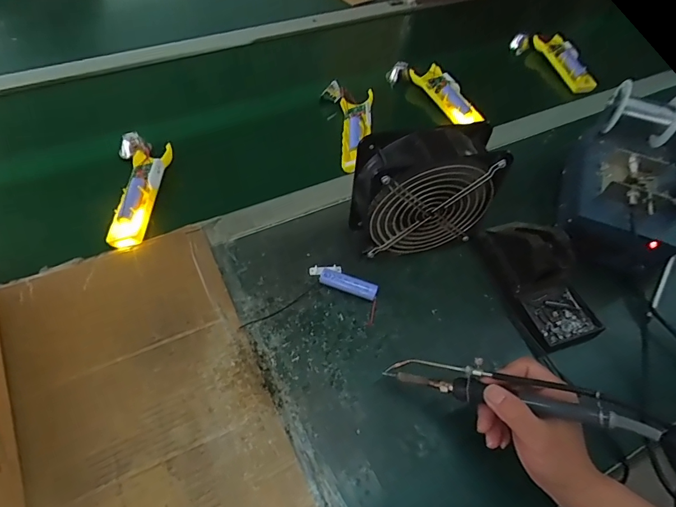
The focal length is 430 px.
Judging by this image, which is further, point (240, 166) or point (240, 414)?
point (240, 166)

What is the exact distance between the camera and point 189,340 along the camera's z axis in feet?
1.418

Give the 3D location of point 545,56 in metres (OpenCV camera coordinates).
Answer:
(0.294, -0.278, 0.603)

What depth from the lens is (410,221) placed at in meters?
0.452

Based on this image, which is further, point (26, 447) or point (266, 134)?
point (266, 134)

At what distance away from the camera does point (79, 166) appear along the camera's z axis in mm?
778

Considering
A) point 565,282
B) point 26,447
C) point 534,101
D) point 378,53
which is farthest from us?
point 378,53

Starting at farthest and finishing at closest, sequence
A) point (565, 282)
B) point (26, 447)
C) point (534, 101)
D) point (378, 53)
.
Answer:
1. point (378, 53)
2. point (534, 101)
3. point (565, 282)
4. point (26, 447)

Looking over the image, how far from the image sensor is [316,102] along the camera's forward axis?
64.6cm

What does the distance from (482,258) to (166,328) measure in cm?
35.5

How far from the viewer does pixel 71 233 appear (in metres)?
0.798

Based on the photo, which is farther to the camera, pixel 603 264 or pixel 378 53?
pixel 378 53

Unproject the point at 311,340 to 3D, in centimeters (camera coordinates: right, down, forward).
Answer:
(-2.7, 9.1, 44.7)

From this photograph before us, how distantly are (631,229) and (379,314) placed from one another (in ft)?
0.891

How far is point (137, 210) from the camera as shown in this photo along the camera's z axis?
1.622 ft

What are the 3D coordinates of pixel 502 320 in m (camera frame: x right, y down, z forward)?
(0.182, 0.074, 0.472)

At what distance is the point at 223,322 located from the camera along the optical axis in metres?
0.445

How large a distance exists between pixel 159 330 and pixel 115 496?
0.148 m

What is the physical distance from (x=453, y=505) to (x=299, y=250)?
0.986 feet

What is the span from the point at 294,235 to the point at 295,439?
0.765 feet

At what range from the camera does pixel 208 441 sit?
0.377 m

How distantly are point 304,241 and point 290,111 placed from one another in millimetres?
250

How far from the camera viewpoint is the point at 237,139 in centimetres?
70.3
